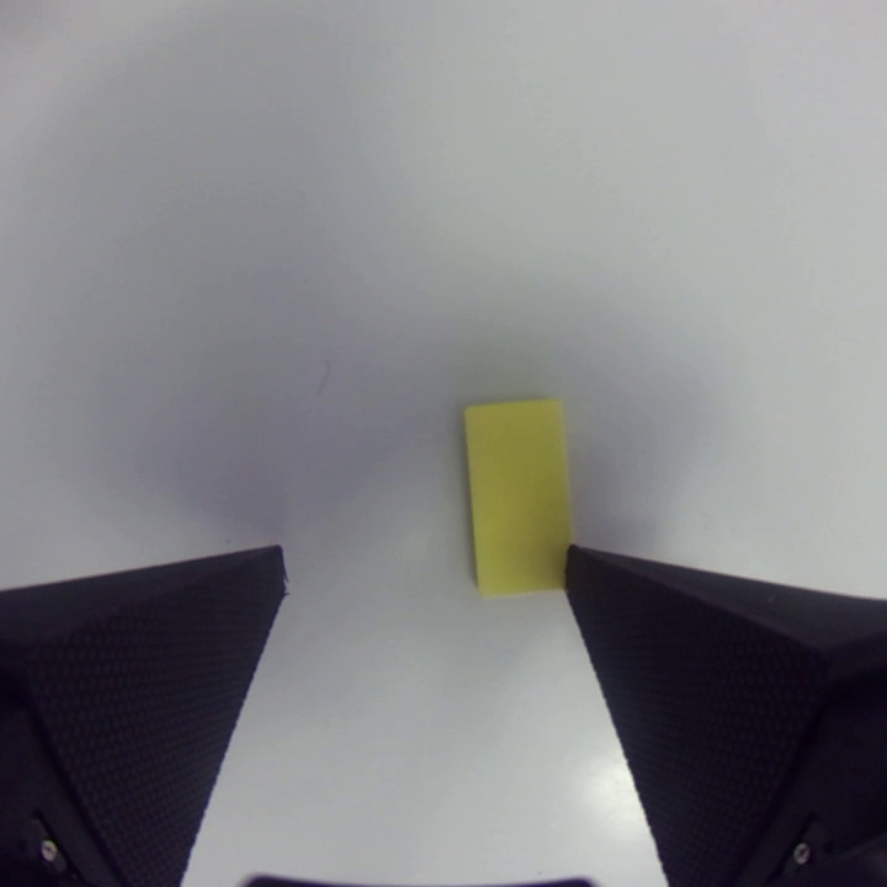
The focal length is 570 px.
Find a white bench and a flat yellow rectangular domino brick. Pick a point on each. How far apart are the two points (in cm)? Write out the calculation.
White bench: at (407, 247), depth ~ 13.0 cm
Flat yellow rectangular domino brick: at (518, 492), depth ~ 11.7 cm
Gap across the image ~ 6.1 cm
Depth gap = 13.0 - 11.7 = 1.3 cm
Total distance = sqrt(gap across the image**2 + depth gap**2) = sqrt(6.1**2 + 1.3**2) = 6.2 cm
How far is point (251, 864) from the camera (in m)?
0.123
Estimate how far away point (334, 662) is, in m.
0.125
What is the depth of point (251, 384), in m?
0.133
